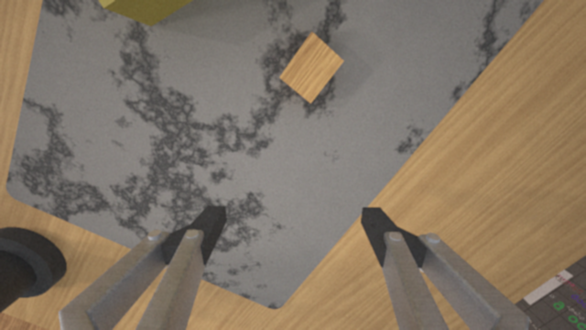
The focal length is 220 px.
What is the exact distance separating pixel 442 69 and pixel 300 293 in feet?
0.994

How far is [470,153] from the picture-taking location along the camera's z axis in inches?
9.07

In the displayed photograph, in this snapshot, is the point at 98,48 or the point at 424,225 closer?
the point at 98,48

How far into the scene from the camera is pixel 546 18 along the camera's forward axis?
0.618ft

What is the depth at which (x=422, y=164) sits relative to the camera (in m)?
0.234

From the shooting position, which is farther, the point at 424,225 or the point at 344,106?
the point at 424,225

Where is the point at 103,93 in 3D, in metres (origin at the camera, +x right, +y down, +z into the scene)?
(-0.175, -0.066, 0.206)

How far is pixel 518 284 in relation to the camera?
296mm

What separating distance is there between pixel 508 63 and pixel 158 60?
0.312m

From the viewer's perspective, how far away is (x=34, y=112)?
0.211 metres

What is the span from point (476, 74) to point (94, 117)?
0.359 metres

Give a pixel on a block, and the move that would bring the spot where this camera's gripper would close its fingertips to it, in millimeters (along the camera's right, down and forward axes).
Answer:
(311,68), offset (15, -104, 64)

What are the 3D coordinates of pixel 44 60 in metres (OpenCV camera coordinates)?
(-0.218, -0.091, 0.196)

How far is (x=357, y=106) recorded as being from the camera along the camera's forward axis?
212mm

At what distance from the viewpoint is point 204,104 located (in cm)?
21.0

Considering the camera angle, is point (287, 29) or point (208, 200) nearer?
point (287, 29)

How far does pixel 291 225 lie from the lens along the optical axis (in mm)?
259

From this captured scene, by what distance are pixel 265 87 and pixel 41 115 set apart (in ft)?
0.708
